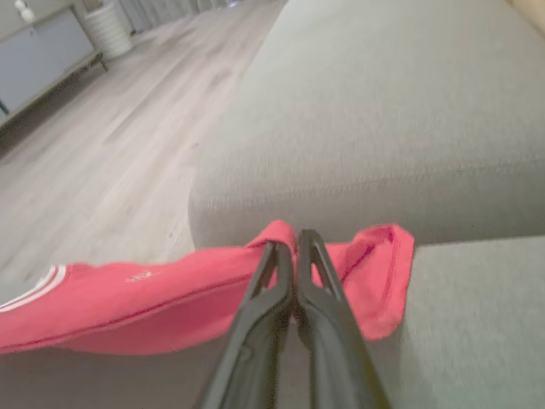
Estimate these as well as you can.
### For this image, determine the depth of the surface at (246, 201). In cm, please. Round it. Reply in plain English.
Relative to the camera, the surface at (246, 201) sits at a depth of 48 centimeters.

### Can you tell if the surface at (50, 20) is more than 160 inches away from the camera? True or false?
False

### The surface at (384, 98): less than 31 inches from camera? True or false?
True

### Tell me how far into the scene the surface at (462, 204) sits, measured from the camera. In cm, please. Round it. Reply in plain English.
The surface at (462, 204) is at a depth of 40 centimeters.

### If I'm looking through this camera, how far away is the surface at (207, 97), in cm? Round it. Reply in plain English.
The surface at (207, 97) has a depth from the camera of 178 centimeters.

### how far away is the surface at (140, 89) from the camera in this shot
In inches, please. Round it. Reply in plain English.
Relative to the camera, the surface at (140, 89) sits at a depth of 88 inches.

